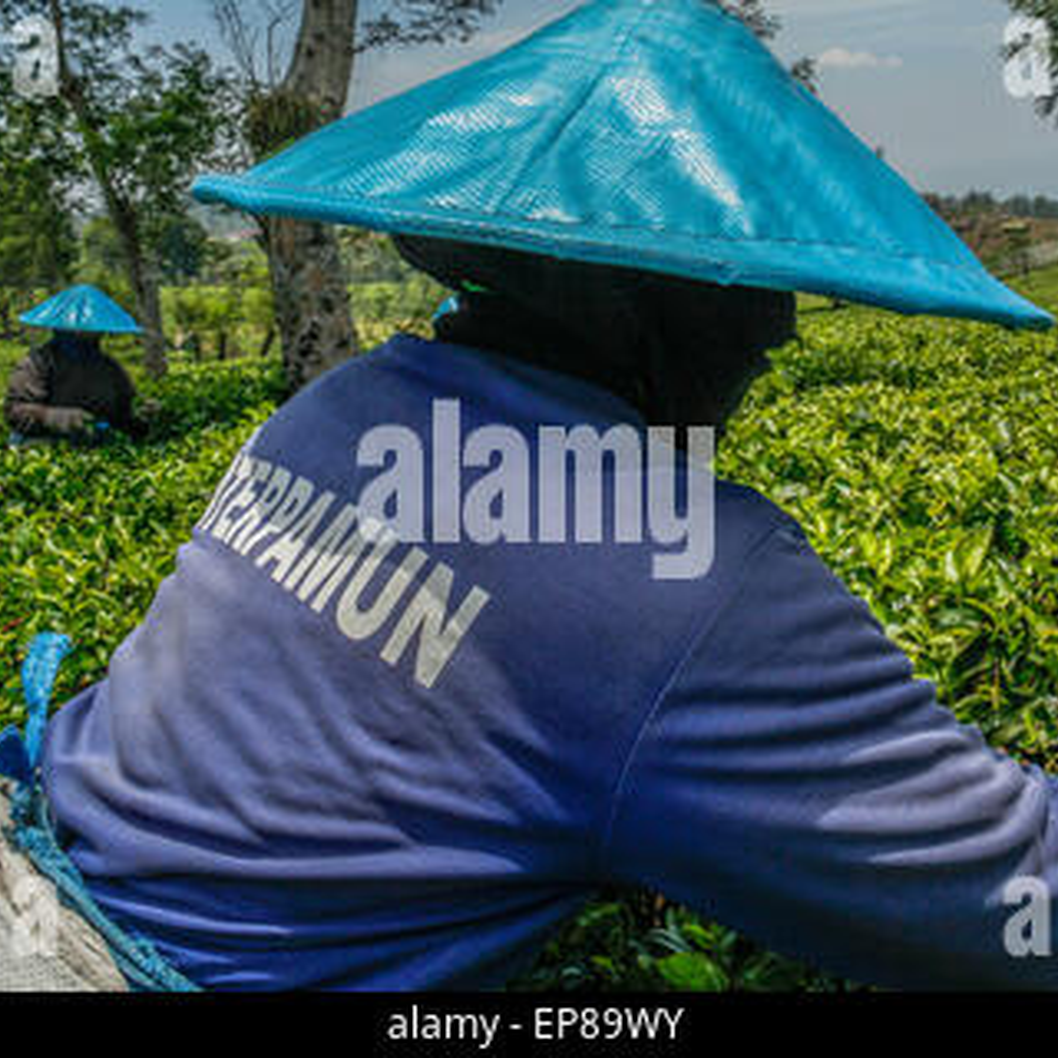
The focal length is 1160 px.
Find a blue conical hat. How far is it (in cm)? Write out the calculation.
Location: (81, 315)
Endpoints: (28, 312), (137, 322)
Size in the image = √((137 − 28)² + (322 − 312)²) = 109 px
Real size ≈ 41.7 cm
Depth = focal length × real size ÷ size in the image = 1160 × 41.7 ÷ 109 = 443.8 cm
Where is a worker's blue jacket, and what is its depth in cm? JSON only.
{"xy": [570, 745], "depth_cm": 70.6}
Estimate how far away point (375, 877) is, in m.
0.751
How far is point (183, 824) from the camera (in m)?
0.794
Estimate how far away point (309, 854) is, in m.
0.763
